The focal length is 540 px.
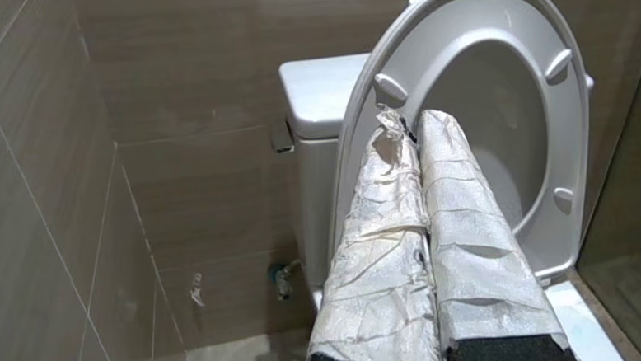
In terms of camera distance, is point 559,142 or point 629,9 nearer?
point 559,142

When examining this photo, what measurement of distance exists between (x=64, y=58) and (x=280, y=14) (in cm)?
30.9

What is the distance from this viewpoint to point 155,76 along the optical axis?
0.85 meters

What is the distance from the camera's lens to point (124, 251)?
0.88 m

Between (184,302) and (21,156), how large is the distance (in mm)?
727

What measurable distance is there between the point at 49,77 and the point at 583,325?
0.80 meters

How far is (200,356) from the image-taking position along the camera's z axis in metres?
1.31

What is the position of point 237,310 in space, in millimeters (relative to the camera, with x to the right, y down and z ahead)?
(-185, 294, 1244)

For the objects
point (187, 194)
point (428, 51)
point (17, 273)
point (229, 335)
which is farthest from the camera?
point (229, 335)

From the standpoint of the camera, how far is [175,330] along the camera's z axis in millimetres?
1226

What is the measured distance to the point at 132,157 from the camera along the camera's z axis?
936mm

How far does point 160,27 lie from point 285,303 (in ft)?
2.33

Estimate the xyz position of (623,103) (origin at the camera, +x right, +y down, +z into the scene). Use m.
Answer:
(0.622, -0.158, 1.050)

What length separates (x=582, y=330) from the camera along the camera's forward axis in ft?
2.56

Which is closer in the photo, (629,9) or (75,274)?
(75,274)

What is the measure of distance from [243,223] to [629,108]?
815 millimetres

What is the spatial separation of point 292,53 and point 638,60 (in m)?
0.67

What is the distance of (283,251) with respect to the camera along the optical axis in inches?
45.57

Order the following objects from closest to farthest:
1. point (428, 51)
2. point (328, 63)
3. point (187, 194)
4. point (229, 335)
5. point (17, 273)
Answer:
point (17, 273), point (428, 51), point (328, 63), point (187, 194), point (229, 335)

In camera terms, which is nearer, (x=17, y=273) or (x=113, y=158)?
(x=17, y=273)

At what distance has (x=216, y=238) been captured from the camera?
1.09 meters

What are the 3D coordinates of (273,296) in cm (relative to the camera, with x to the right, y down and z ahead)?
(-10.6, 26.3, 124.2)

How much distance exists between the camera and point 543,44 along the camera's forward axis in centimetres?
62.1
